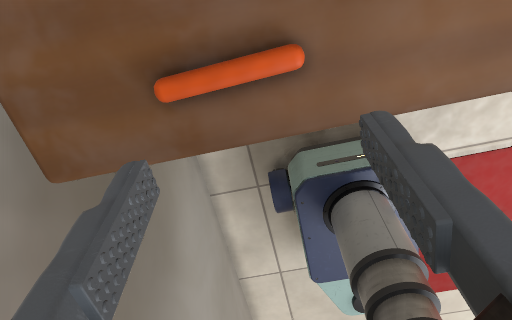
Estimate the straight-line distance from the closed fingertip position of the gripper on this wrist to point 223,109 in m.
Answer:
0.123

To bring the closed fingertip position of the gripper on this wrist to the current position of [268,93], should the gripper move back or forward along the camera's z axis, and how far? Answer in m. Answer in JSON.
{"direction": "forward", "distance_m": 0.111}

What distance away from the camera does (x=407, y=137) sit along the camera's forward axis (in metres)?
0.107

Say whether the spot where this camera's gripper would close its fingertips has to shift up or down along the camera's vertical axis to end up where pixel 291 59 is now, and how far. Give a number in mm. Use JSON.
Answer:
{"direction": "up", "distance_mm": 60}

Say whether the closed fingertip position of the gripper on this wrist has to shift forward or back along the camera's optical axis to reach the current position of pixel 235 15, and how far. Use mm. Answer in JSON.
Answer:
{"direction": "forward", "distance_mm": 86}

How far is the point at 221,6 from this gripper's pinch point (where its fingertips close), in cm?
12.6

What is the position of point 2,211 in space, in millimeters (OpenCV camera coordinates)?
(-254, 52, 358)

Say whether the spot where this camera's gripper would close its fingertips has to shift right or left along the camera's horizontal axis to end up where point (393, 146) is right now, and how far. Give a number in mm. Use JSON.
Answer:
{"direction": "right", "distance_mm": 40}

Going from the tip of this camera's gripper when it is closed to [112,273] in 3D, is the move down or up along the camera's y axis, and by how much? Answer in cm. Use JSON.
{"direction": "down", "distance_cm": 3.2}

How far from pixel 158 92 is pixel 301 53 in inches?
3.68

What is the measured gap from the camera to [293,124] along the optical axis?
0.846 ft

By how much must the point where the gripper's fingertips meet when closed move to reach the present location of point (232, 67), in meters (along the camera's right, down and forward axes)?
(-0.014, -0.055, 0.087)

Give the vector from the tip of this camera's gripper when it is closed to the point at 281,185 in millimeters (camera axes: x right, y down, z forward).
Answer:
(77, 79, 937)

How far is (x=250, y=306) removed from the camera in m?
1.523

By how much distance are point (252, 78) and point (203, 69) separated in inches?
1.24

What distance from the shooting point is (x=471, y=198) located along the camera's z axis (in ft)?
0.254

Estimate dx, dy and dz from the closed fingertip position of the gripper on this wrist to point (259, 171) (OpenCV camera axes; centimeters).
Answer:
(1.2, 4.0, 105.6)

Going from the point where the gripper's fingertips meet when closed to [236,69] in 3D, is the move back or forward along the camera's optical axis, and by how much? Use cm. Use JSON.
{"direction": "forward", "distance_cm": 8.7}

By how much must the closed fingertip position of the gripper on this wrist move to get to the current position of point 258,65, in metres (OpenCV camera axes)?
(0.002, -0.056, 0.086)

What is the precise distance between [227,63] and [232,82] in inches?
0.47
